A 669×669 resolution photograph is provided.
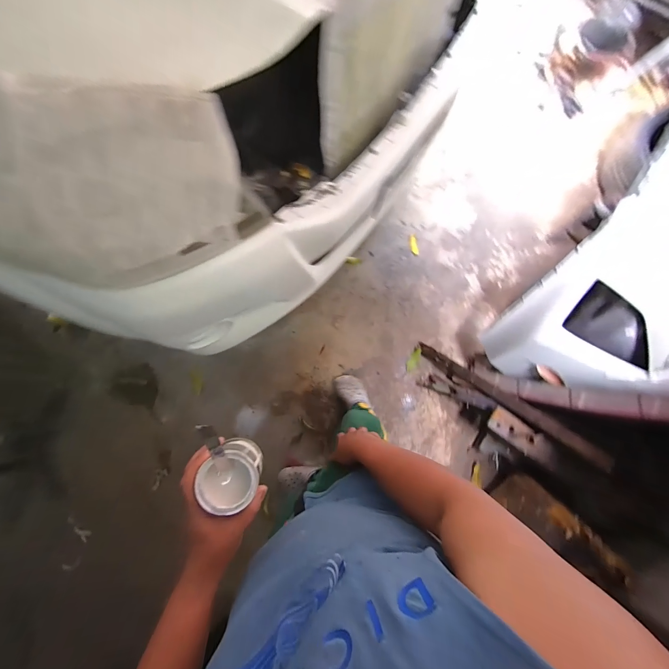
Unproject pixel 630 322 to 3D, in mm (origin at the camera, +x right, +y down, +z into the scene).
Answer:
(974, -38, 1016)

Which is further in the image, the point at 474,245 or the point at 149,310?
the point at 474,245

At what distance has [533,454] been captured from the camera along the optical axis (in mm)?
1135

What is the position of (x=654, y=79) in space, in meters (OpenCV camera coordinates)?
(1.729, -1.379, 1.670)

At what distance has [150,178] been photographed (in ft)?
1.415

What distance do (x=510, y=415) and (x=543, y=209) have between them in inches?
47.09

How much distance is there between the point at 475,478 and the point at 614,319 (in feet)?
2.685

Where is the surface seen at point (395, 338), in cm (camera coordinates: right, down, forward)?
(30.1, 2.1, 152.6)

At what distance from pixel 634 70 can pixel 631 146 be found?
0.579m

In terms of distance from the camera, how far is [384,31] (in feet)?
1.811

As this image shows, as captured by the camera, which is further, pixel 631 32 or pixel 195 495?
pixel 631 32

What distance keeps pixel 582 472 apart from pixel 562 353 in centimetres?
44.3

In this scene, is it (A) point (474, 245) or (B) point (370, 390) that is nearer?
(B) point (370, 390)

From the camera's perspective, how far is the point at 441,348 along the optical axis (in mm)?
1499

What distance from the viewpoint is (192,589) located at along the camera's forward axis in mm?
365

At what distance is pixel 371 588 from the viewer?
0.254m

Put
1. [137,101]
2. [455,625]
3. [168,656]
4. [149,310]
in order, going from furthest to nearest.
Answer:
[149,310]
[137,101]
[168,656]
[455,625]

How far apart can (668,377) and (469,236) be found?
101.0 centimetres

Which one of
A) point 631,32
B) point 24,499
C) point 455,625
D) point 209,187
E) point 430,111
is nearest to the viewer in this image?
point 455,625

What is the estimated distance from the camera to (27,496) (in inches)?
52.70

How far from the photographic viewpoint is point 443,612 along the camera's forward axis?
0.697 feet

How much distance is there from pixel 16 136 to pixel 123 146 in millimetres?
112

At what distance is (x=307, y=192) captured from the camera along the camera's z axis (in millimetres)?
650
